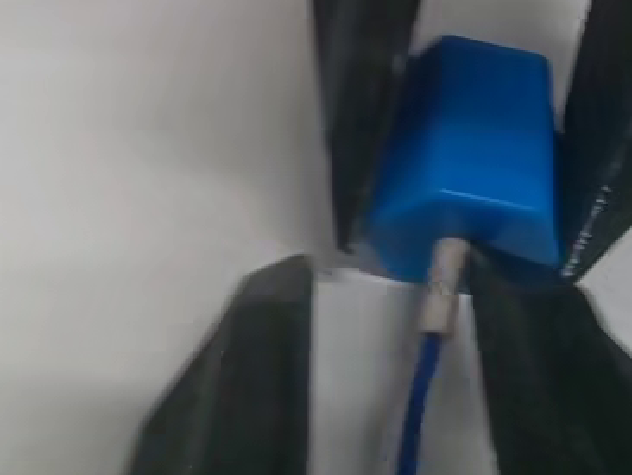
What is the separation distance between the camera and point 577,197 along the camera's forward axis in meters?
0.094

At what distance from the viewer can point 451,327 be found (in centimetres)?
10.2

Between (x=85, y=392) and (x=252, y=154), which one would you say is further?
(x=252, y=154)

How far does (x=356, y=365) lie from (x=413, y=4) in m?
0.053

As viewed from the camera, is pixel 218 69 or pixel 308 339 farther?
pixel 218 69

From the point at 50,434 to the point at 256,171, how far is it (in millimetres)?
53

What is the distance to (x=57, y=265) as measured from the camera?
4.25 inches

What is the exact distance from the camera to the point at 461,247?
9.6 cm

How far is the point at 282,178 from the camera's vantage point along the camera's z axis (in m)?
0.119

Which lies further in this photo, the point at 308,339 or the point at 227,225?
the point at 227,225

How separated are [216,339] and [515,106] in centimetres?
5.4

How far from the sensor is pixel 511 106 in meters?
0.096

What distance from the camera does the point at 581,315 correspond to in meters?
0.076

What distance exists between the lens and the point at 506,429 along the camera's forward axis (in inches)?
3.04

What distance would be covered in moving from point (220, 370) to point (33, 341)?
45 mm

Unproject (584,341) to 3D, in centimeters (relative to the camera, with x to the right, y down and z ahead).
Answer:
(2.9, 1.1, 7.3)

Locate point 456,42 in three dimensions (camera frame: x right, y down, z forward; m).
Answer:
(0.021, -0.030, 0.101)

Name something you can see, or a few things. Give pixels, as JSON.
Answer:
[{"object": "lace", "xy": [406, 468]}]
